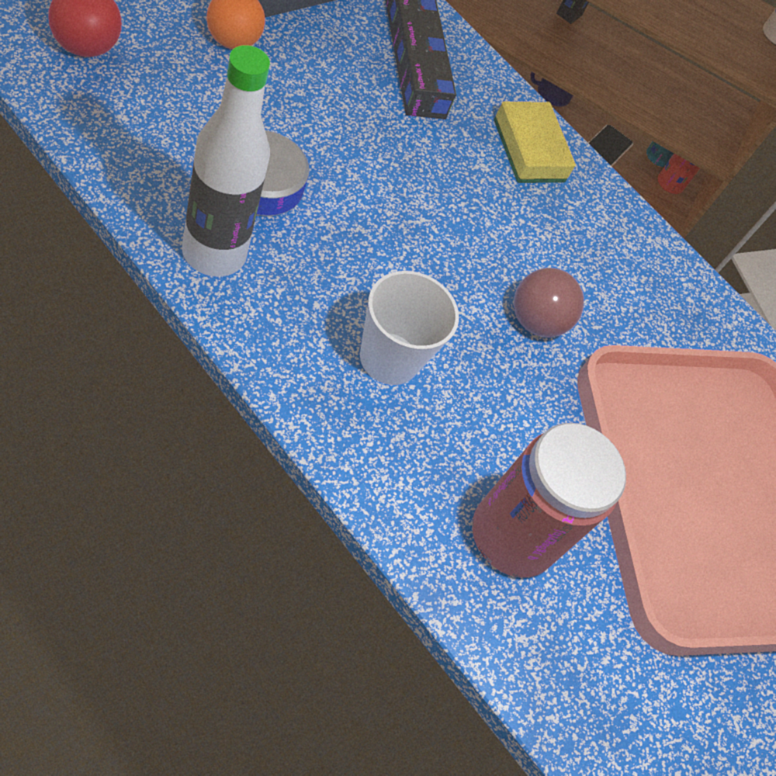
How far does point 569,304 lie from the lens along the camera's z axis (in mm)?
930

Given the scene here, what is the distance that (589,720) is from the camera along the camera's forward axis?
79.5 centimetres

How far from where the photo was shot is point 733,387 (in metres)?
1.007

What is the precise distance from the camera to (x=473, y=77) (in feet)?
3.758

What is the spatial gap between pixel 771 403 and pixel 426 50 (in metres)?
0.522

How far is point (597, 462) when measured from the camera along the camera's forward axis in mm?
749

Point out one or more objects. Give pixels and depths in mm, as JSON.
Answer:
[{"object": "cup", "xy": [407, 320], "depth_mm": 913}, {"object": "sponge", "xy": [534, 142], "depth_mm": 1073}]

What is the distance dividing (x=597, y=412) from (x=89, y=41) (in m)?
0.603

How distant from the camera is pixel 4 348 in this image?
1865mm

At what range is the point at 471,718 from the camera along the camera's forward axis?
174.5 cm

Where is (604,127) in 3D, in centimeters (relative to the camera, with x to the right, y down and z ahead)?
(49.8, -59.8, 229.2)

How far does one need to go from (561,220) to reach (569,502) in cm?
43.4

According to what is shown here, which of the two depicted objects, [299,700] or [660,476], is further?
[299,700]

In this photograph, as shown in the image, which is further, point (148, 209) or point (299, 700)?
point (299, 700)

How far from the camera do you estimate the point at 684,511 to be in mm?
916

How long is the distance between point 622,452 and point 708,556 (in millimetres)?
120

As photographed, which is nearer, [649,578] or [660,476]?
[649,578]

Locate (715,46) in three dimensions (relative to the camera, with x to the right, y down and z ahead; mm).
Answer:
(622, -648, 1893)
